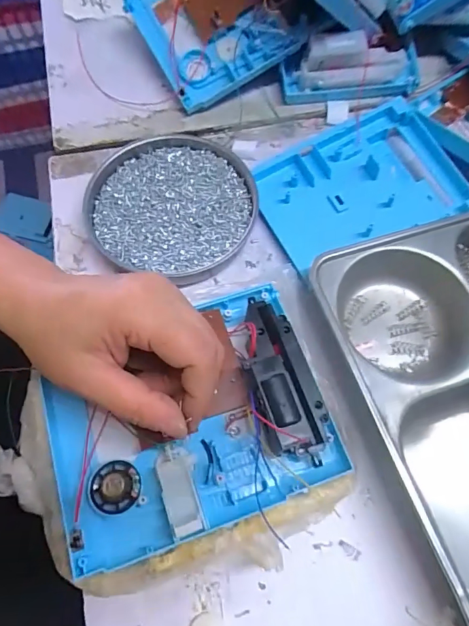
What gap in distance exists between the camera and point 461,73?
0.40 meters

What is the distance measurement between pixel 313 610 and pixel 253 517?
0.260 feet

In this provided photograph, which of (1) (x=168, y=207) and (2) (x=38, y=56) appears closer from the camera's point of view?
(1) (x=168, y=207)

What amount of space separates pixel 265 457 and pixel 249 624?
10.0 centimetres

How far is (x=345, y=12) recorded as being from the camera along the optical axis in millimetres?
354

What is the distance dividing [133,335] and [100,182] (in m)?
0.21

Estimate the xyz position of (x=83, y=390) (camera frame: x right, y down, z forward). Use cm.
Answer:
(-7.7, 3.9, 21.7)

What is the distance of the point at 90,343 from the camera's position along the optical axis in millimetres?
212

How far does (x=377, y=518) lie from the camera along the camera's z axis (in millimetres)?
278

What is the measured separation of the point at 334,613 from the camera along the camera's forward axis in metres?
0.26

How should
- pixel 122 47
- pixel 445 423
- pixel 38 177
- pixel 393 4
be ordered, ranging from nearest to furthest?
pixel 445 423 → pixel 393 4 → pixel 122 47 → pixel 38 177

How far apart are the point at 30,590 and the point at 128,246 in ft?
0.99

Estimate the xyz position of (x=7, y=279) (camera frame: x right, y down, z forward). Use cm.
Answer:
(-12.9, -1.9, 24.2)

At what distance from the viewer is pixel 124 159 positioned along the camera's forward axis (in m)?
0.37

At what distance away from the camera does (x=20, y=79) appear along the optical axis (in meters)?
1.03

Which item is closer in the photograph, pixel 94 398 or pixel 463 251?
pixel 94 398

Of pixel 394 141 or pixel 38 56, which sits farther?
pixel 38 56

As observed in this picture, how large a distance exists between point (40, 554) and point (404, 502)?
0.30 m

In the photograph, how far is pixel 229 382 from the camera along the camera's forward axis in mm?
271

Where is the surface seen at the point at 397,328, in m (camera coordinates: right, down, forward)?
(0.124, 0.012, 0.324)

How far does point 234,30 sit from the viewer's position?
398mm

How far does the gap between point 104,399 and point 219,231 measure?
17.9 centimetres

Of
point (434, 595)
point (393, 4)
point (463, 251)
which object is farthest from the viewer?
point (393, 4)
